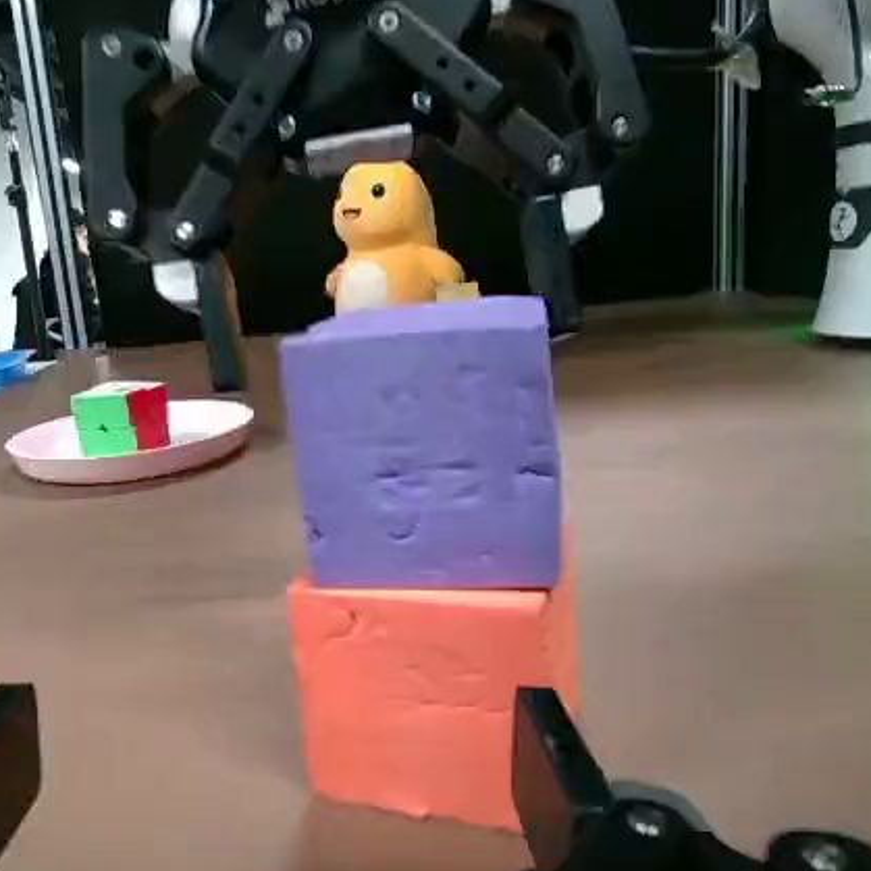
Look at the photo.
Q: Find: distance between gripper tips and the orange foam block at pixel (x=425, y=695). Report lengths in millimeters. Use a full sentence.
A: Distance from the claw tips to the orange foam block at pixel (x=425, y=695) is estimated at 53 mm.
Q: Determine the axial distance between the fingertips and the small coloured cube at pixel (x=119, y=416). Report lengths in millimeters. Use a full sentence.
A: Depth-wise, along the approach, the small coloured cube at pixel (x=119, y=416) lies in front of the fingers by 409 mm.
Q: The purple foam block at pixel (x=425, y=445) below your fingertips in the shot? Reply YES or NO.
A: NO.
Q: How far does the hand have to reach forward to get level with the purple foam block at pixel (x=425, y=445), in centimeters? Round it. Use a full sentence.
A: Depth-wise, along the approach, the purple foam block at pixel (x=425, y=445) lies in front of the fingers by 4 cm.
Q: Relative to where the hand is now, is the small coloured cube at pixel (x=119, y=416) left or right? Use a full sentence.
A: Measured against the claw, the small coloured cube at pixel (x=119, y=416) lies left.
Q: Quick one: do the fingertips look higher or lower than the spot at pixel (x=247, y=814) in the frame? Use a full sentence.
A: In the frame, the fingertips appear higher than the spot at pixel (x=247, y=814).
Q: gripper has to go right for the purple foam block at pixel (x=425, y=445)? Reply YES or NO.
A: YES
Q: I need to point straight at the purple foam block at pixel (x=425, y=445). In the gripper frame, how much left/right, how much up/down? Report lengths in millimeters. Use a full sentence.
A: Aligning the claw with the purple foam block at pixel (x=425, y=445) in the gripper frame takes 31 mm to the right and 44 mm up.
